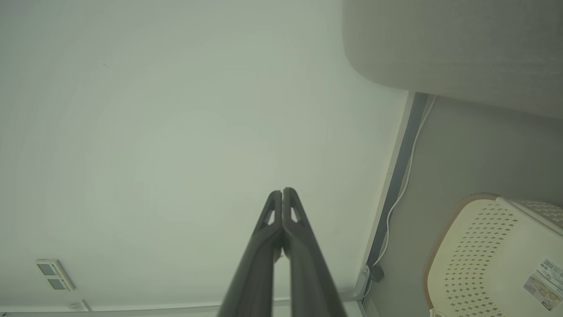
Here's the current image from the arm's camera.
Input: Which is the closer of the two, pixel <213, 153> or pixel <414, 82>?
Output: Pixel <414, 82>.
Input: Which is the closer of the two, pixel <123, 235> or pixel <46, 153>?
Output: Pixel <46, 153>.
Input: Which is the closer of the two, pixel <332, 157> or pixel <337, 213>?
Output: Pixel <332, 157>.
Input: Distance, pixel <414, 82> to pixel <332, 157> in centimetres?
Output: 45.1 centimetres.
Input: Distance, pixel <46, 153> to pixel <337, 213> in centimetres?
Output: 93.6 centimetres.
